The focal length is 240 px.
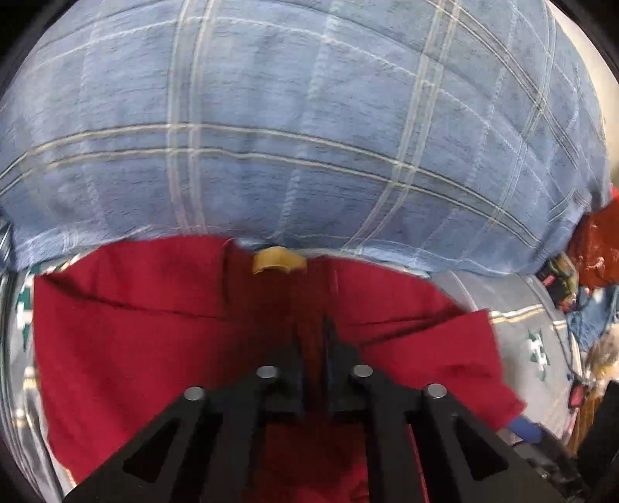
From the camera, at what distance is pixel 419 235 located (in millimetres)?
223

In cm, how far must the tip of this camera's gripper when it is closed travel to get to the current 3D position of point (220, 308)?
7.3

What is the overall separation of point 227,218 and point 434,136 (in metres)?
0.166

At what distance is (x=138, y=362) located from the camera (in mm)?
121

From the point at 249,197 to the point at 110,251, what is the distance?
12.5cm

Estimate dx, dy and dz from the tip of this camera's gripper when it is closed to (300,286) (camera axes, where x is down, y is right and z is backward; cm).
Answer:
(-1.6, -0.9, -6.7)

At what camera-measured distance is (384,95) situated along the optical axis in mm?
121

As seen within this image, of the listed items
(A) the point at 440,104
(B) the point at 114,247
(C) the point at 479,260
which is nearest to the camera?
(A) the point at 440,104

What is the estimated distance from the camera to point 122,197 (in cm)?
12.8

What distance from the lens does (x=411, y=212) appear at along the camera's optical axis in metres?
0.196

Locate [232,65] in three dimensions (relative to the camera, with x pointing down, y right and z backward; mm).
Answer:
(-106, -42, -93)

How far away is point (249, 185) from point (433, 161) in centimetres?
13.8

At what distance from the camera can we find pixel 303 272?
0.207m

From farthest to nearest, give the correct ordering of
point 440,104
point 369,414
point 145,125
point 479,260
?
point 479,260 > point 440,104 > point 145,125 > point 369,414

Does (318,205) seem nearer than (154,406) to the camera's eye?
No

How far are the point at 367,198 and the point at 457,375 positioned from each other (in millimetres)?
163

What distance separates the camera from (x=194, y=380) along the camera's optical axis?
13.0 centimetres

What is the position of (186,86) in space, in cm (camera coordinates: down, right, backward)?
(-9.7, -6.9, -9.3)

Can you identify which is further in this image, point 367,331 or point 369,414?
point 367,331

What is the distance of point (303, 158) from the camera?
0.144m

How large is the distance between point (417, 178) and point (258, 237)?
0.450 ft

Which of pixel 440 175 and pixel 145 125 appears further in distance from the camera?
pixel 440 175

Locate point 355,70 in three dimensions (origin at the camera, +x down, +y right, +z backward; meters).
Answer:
(-0.113, 0.025, -0.108)

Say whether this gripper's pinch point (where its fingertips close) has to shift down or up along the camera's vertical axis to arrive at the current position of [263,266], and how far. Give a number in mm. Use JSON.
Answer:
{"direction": "up", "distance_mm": 32}

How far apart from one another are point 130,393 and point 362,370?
148 mm

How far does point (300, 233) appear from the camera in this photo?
0.203 metres

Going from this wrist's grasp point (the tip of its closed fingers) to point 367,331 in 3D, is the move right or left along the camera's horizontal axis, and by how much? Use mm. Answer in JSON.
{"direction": "right", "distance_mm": 45}
